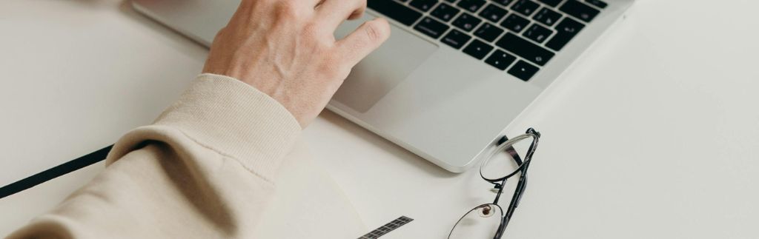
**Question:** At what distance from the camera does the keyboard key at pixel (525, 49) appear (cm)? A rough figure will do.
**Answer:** ~91 cm.

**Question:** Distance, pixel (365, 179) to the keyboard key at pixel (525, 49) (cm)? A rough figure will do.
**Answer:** ~16 cm.

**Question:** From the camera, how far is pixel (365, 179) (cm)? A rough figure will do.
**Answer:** ~85 cm.

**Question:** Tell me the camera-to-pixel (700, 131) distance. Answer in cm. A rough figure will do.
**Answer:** ~87 cm.

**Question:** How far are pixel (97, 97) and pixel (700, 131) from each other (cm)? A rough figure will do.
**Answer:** ~42 cm.

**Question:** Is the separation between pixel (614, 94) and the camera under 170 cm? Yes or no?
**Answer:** Yes.

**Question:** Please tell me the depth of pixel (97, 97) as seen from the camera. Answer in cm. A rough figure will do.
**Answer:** ~89 cm.

